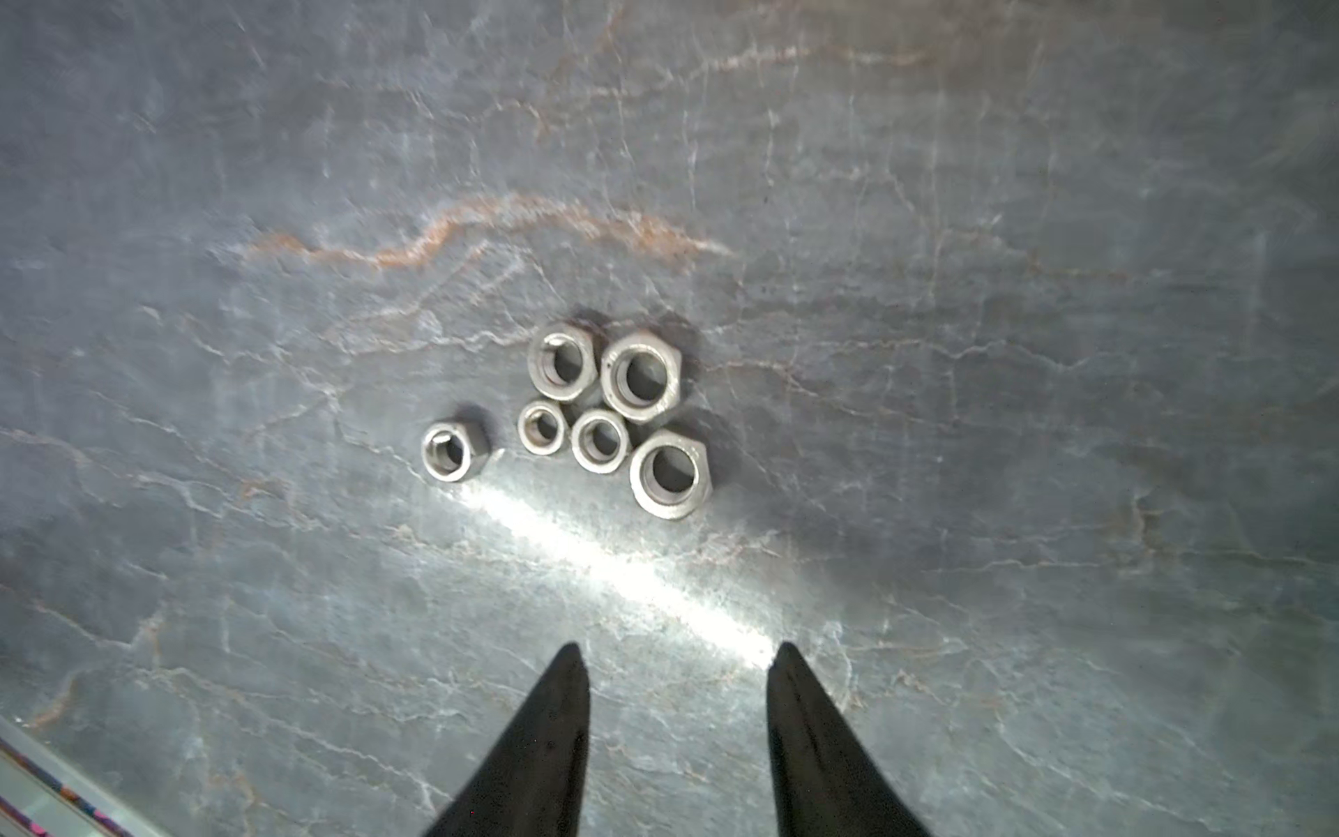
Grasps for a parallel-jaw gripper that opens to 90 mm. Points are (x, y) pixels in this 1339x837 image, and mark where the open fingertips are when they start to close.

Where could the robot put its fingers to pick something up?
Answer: [[603, 510], [643, 292]]

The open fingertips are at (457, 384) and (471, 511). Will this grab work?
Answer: Yes

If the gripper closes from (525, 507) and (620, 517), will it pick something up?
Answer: No

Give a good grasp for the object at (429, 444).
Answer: [[445, 386], [478, 510]]

